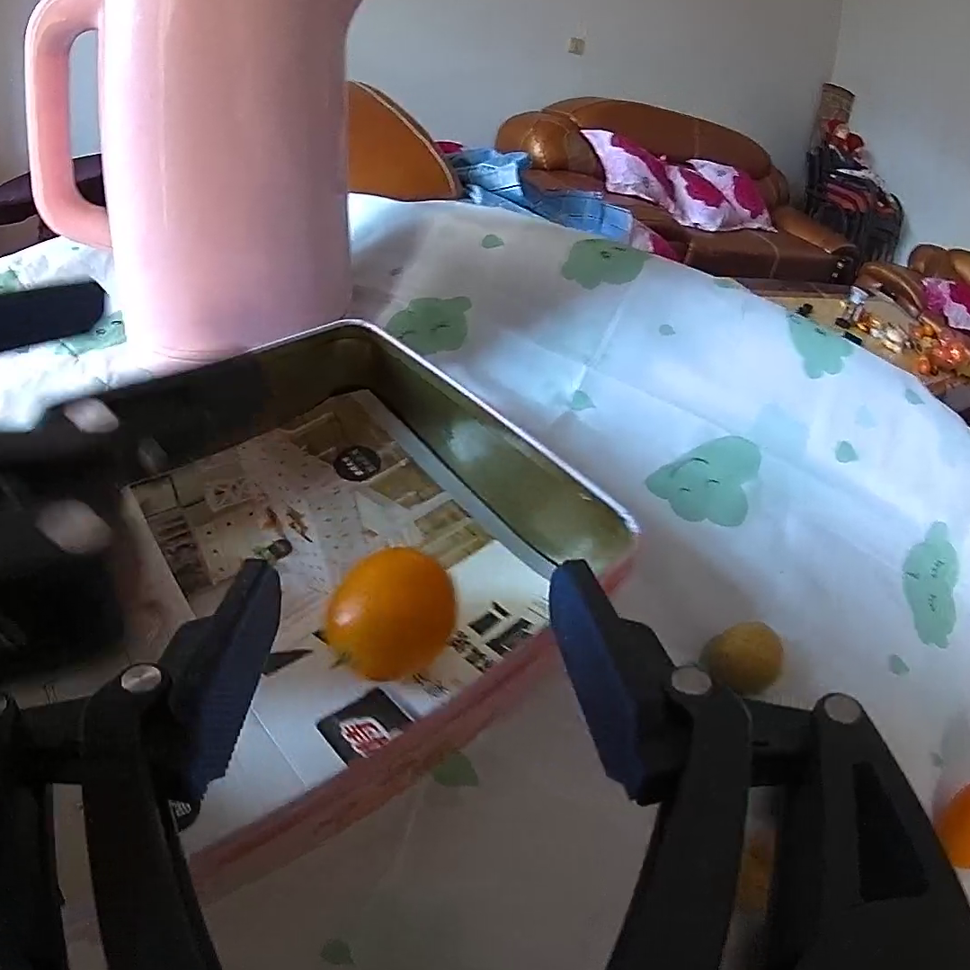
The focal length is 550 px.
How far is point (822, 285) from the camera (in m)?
1.551
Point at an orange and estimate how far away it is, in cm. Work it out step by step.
Position in the image: (393, 609)
Endpoints: (346, 660), (441, 565)
Span in the image = √((441 − 346)² + (660 − 565)²) = 134 px
True span ≈ 3.7 cm
Distance from the camera = focal length × true span ÷ span in the image = 550 × 3.7 ÷ 134 = 15.2 cm
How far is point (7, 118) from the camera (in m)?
1.465
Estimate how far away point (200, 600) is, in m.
0.167
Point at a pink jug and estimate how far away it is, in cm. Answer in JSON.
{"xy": [223, 25], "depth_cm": 17.6}
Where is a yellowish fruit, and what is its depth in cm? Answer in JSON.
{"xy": [743, 658], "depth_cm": 14.6}
